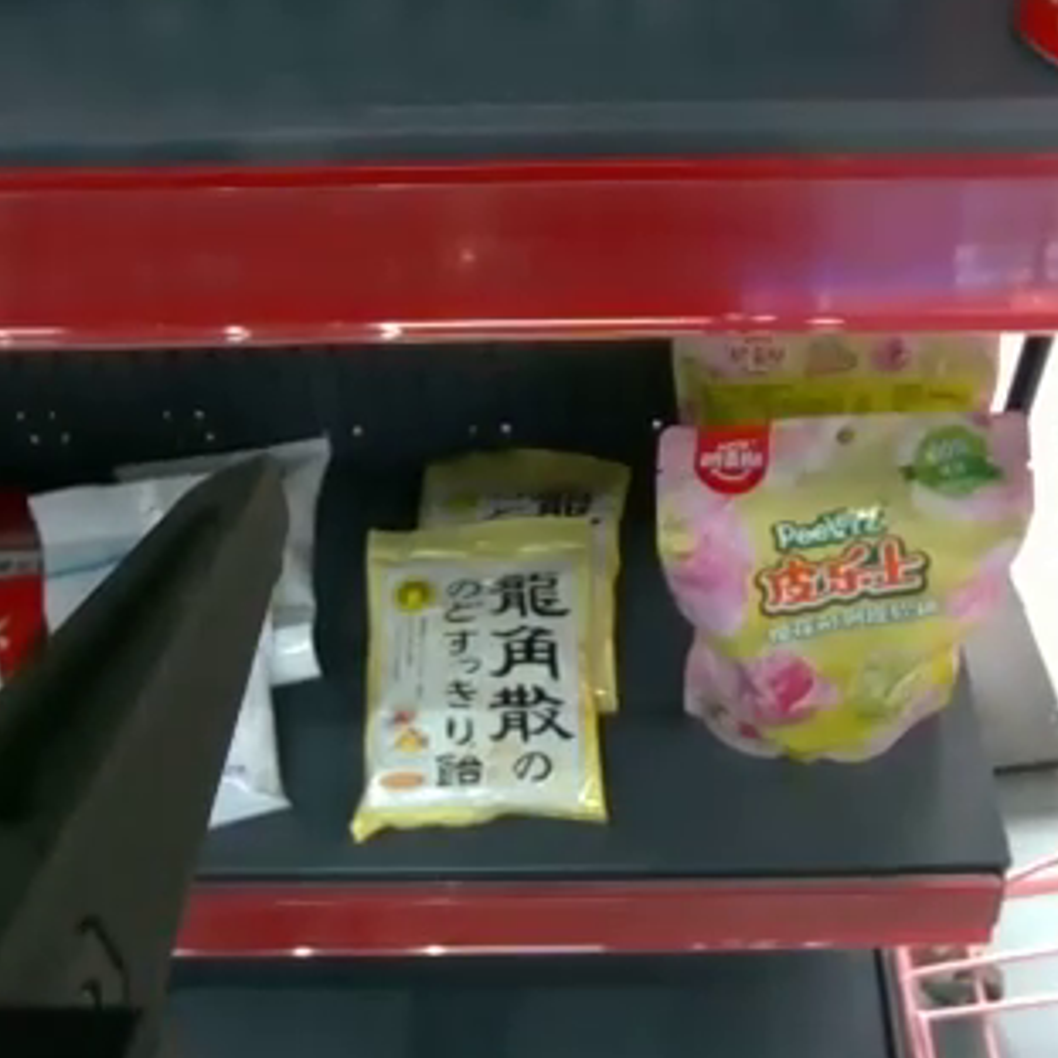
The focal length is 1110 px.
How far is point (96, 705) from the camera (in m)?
0.085
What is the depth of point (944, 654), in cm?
61.2
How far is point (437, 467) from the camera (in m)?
0.755
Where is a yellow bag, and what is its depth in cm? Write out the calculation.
Pixel: (477, 733)
Edges: (369, 682), (586, 671)
Size in the image = √((586 − 369)² + (682 − 671)²) = 217 px
Real size ≈ 12.5 cm
Distance = focal length × real size / size in the image = 1110 × 12.5 / 217 = 63.9 cm
